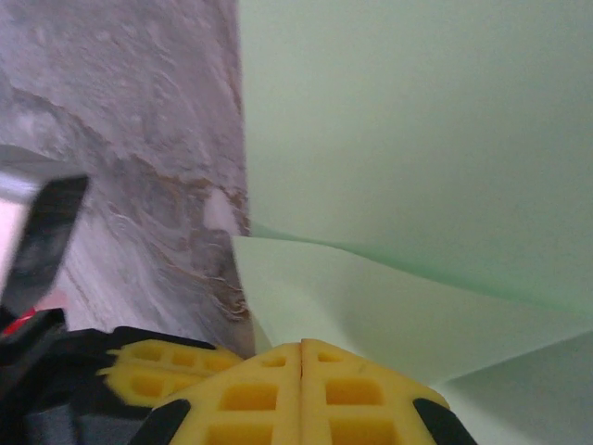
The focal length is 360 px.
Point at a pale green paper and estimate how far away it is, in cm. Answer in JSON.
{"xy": [433, 331], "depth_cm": 9.0}
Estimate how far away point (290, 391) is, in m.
0.066
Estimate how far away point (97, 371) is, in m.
0.110
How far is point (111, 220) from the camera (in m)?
0.203
